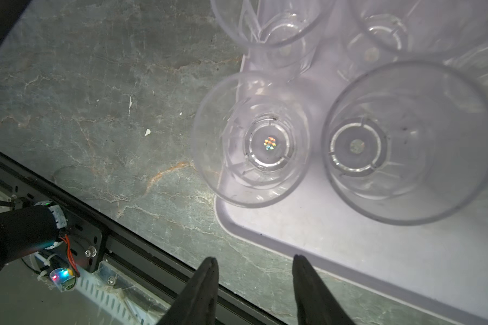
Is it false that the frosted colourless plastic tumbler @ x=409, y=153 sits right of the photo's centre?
No
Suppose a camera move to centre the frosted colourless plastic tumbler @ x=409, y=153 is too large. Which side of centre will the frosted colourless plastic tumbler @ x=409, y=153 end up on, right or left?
Left
